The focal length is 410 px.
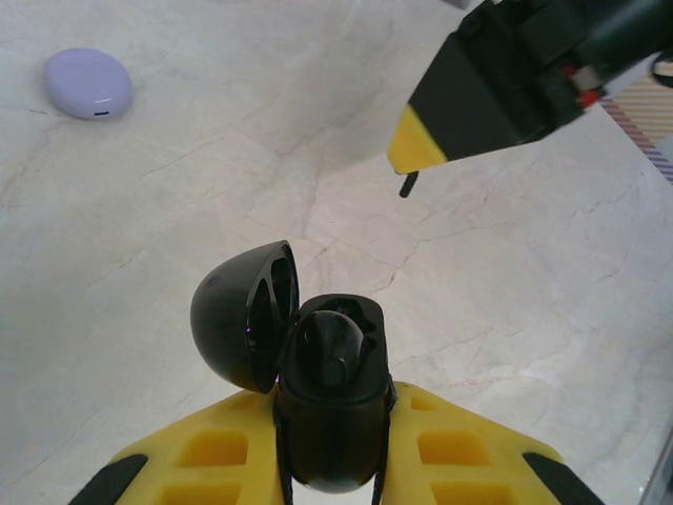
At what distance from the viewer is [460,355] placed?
0.294 meters

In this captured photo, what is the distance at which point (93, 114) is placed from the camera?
257mm

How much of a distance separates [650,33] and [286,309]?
0.618 ft

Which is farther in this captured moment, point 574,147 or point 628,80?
point 628,80

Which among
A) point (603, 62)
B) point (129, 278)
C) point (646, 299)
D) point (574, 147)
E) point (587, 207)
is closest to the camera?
point (603, 62)

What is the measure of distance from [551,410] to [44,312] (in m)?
0.336

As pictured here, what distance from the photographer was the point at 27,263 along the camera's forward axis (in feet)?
0.718

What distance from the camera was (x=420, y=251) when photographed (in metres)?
0.321

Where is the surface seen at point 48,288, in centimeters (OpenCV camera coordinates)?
(-15.0, 1.9, 21.7)

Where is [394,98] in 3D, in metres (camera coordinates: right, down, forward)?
(0.061, -0.147, 0.389)

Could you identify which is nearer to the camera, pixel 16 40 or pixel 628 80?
pixel 16 40

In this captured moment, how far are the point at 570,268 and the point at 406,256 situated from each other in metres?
0.176

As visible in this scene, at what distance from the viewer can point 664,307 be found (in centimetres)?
40.5

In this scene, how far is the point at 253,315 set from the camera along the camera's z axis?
73 millimetres

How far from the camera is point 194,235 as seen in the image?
26.0 centimetres

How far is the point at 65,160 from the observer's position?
0.249m

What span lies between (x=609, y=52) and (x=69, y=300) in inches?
11.03

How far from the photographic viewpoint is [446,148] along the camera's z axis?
20.0 centimetres

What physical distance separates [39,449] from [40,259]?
0.316 ft

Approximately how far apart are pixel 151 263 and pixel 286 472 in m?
0.199

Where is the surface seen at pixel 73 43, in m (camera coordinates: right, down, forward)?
(-0.180, -0.147, 0.286)

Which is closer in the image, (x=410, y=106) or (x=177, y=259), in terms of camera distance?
(x=410, y=106)

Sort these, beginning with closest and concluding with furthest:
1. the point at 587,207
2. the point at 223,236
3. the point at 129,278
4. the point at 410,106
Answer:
the point at 410,106 < the point at 129,278 < the point at 223,236 < the point at 587,207
